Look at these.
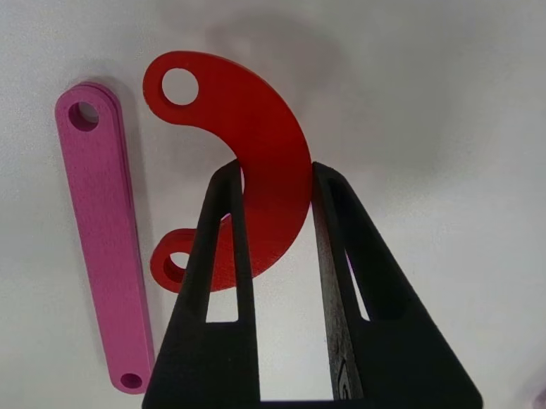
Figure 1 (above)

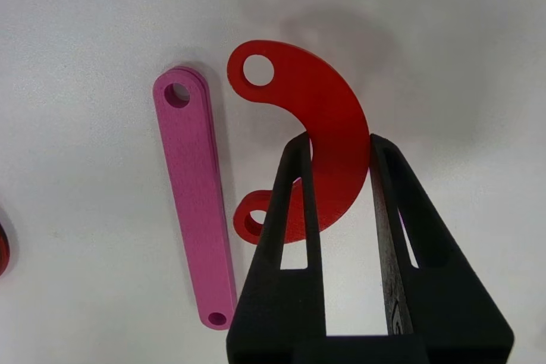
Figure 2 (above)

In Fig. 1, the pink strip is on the left.
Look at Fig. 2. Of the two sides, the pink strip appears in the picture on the left.
